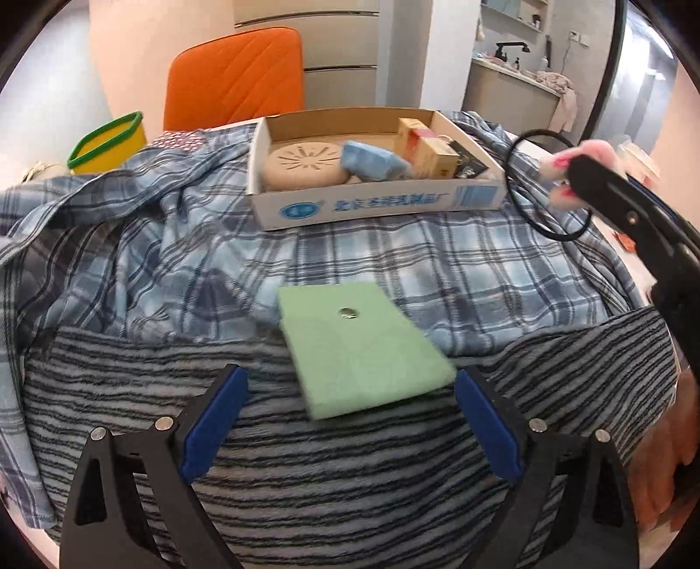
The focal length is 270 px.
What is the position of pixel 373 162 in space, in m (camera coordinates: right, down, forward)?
(0.018, -0.096, 0.184)

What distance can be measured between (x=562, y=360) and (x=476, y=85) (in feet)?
4.908

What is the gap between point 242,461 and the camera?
89mm

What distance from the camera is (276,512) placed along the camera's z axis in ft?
0.252

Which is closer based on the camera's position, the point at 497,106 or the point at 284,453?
the point at 284,453

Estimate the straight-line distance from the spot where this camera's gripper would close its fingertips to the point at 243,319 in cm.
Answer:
7.9

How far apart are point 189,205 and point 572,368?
330 millimetres

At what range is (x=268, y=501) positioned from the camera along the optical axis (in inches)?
3.13

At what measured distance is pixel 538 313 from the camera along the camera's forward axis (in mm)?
174

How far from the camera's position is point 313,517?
0.076m

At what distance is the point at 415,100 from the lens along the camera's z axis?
3.410ft

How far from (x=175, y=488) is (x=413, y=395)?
97 millimetres

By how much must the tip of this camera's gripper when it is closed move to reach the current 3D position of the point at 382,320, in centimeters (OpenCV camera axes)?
(1.8, -2.0, 1.3)

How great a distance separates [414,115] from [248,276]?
31.5 centimetres

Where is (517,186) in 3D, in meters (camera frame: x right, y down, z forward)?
(0.210, -0.131, 0.268)

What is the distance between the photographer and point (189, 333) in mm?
153

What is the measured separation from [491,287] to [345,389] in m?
0.148

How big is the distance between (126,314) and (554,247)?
39.9 centimetres

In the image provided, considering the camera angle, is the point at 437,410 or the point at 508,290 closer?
the point at 437,410

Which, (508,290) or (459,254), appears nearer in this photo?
(508,290)

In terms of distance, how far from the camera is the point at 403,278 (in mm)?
192

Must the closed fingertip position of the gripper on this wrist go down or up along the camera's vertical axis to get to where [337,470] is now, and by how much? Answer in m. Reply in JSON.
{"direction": "down", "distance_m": 0.034}

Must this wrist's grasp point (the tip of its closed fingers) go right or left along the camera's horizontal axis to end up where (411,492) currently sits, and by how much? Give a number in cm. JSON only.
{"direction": "right", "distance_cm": 2.6}

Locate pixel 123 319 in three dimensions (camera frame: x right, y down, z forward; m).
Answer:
(-0.175, 0.021, 0.153)

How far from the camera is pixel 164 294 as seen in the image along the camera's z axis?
163 millimetres

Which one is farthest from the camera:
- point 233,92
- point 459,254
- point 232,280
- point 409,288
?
point 233,92

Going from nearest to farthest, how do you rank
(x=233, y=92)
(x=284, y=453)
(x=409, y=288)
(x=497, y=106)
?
(x=284, y=453), (x=409, y=288), (x=233, y=92), (x=497, y=106)
